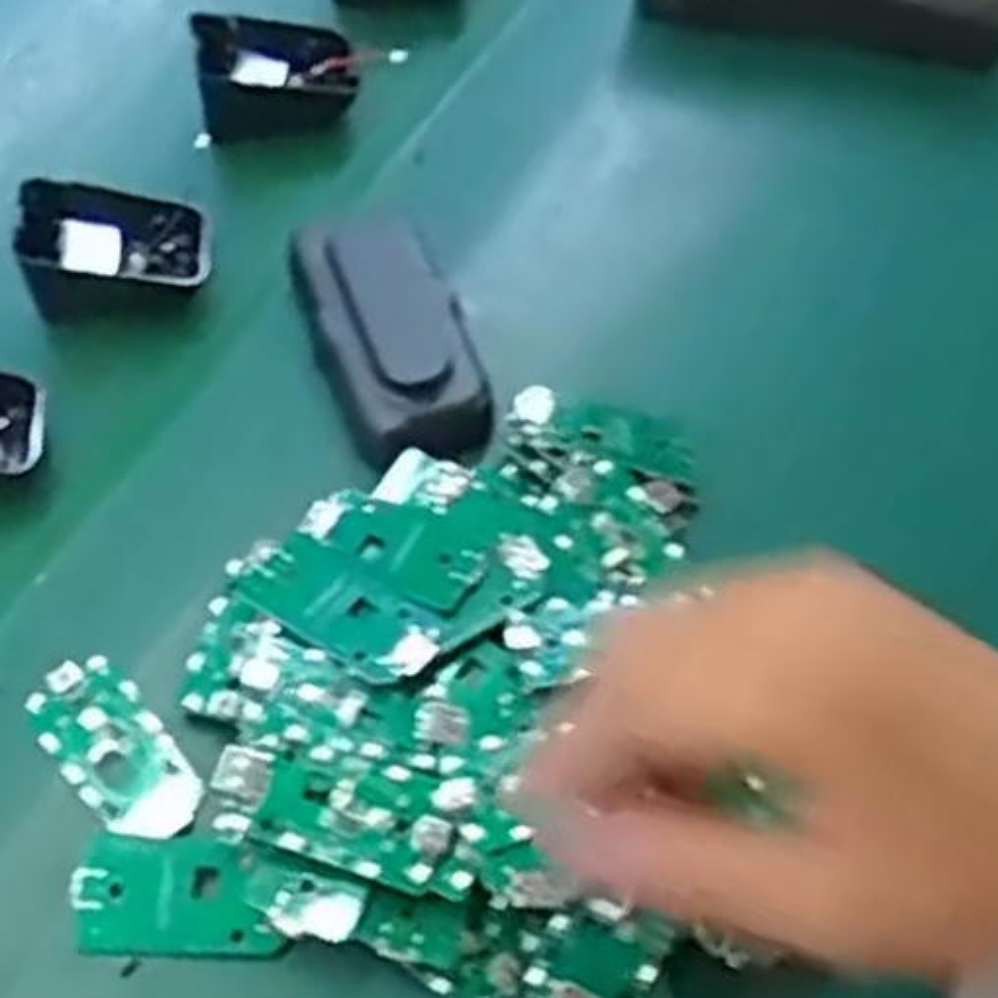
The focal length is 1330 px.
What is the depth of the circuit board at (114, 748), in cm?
39.7
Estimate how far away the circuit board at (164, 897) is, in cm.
37.4
